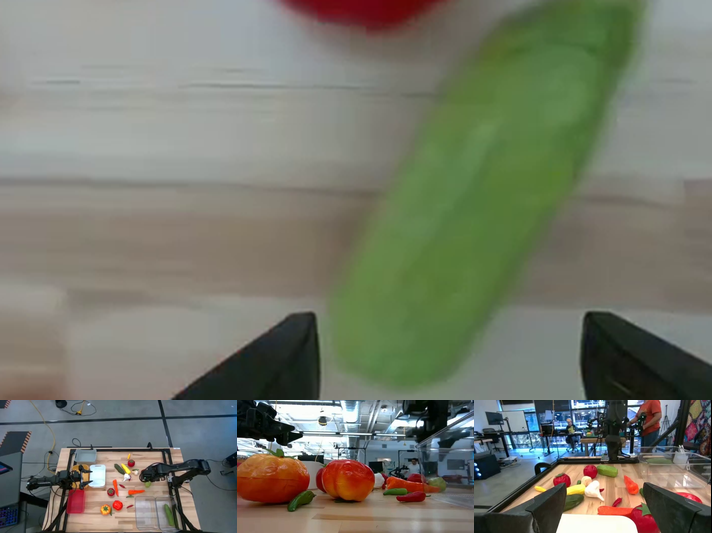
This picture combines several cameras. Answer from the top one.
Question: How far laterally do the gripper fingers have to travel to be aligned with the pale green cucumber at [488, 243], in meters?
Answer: right: 0.014 meters

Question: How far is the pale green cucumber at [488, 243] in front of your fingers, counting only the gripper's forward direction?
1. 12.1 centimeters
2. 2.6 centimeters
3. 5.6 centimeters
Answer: 3

